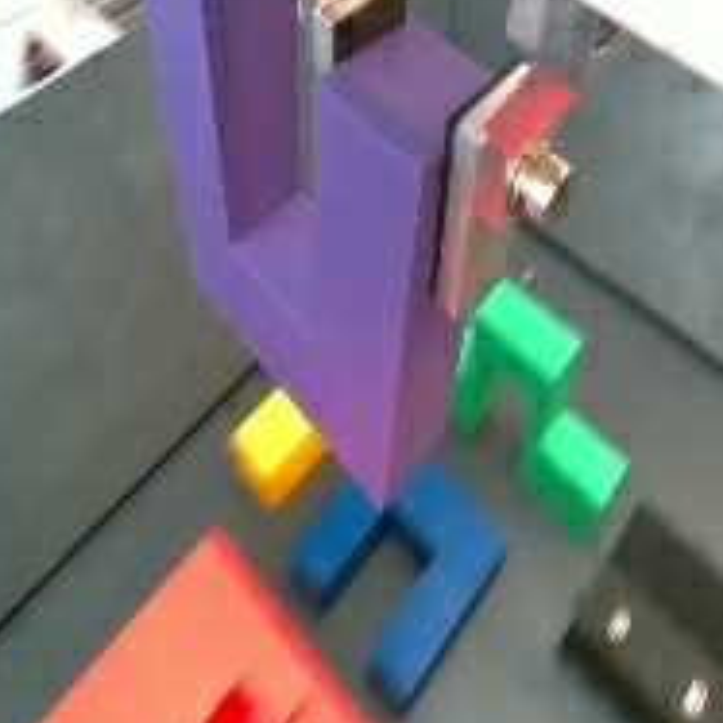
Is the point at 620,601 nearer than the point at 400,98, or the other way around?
the point at 400,98

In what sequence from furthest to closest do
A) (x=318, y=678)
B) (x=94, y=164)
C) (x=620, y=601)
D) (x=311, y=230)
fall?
(x=94, y=164) > (x=620, y=601) > (x=318, y=678) > (x=311, y=230)

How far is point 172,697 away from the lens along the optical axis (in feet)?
1.069

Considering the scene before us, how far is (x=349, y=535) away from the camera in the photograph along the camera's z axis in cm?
39.4

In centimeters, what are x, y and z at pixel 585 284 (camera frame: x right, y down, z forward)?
(19.8, -5.1, 52.9)

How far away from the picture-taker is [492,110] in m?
0.117

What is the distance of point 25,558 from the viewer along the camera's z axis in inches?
15.88

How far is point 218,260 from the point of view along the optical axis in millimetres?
215

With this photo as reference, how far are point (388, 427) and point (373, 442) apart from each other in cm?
1.2

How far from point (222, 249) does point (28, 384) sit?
262 mm

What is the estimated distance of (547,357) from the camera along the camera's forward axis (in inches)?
14.46

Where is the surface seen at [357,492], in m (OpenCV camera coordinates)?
(-0.002, 0.066, 0.407)

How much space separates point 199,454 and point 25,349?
0.130 meters

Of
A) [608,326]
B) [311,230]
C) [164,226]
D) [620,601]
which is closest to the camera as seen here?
[311,230]

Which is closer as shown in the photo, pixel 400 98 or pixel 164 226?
pixel 400 98

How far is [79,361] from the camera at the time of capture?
0.419 metres

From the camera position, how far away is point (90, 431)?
42.6cm

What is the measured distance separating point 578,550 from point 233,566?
0.757 feet

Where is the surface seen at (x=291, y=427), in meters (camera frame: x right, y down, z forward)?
(-0.048, 0.034, 0.426)

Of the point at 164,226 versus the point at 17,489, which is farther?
the point at 164,226

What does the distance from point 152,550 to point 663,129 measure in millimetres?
471

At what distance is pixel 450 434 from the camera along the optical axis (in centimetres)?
46.1

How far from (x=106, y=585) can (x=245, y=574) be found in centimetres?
12.0
